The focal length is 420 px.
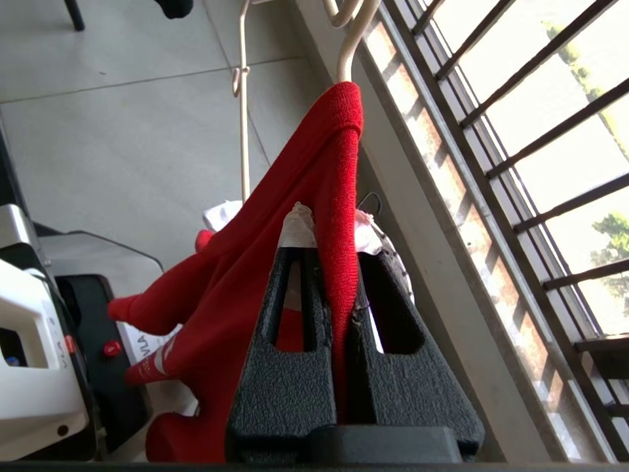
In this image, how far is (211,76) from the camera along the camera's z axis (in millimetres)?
1209

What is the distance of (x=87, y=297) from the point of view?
70.4cm

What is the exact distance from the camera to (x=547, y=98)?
2.666ft

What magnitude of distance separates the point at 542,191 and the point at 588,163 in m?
0.109

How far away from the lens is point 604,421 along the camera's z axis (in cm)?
84.4

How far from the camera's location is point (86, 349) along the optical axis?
2.227 feet

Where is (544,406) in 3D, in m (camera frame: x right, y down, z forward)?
(0.455, 0.339, 0.862)

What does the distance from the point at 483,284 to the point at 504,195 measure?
7.75 inches

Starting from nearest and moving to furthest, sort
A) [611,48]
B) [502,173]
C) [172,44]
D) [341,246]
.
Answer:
[341,246]
[611,48]
[502,173]
[172,44]

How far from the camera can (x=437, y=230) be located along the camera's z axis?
39.31 inches

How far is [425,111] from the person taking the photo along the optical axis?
1019 mm

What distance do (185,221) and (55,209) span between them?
30.1cm

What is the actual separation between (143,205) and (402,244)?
0.672 meters

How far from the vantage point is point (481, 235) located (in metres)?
0.950

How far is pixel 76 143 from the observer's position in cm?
102.8

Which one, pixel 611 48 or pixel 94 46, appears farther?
pixel 94 46

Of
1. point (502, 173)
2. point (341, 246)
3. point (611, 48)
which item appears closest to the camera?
point (341, 246)

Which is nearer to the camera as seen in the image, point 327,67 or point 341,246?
point 341,246

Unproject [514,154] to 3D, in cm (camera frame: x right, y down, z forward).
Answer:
(39.7, -16.3, 86.7)

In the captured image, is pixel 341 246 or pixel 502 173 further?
pixel 502 173

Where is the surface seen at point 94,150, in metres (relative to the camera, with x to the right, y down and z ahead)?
(-0.552, -0.215, 1.036)

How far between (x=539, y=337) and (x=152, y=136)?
1029 mm

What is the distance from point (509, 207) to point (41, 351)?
0.878 m
